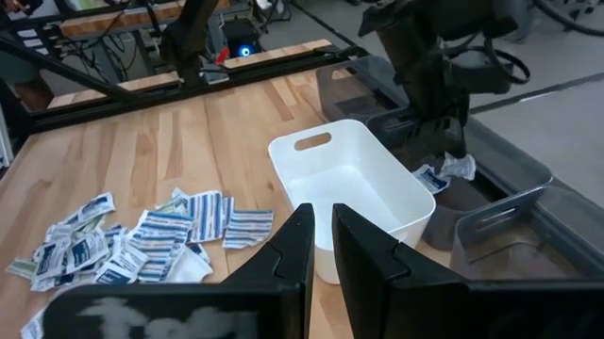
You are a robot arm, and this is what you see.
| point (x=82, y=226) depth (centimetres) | 43.7 |
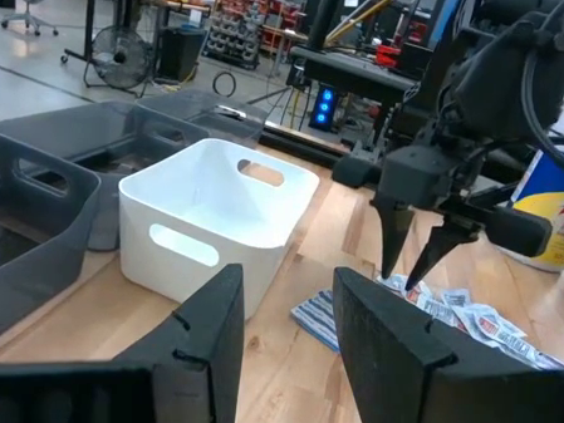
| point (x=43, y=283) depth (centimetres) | 28.8 |
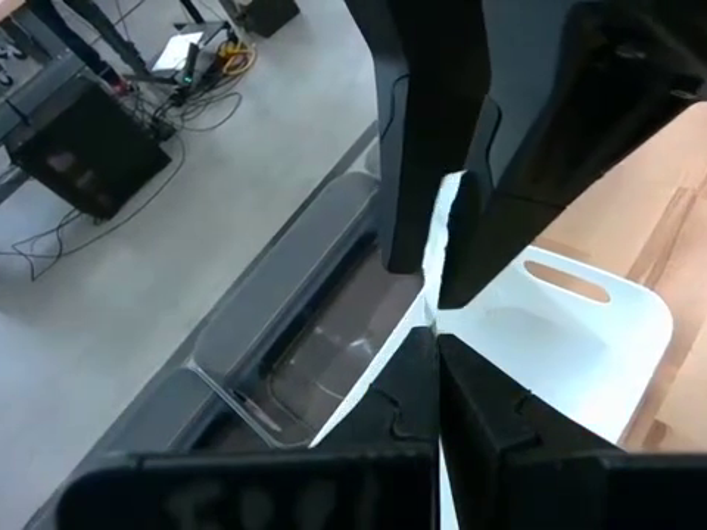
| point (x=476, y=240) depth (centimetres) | 10.4 |
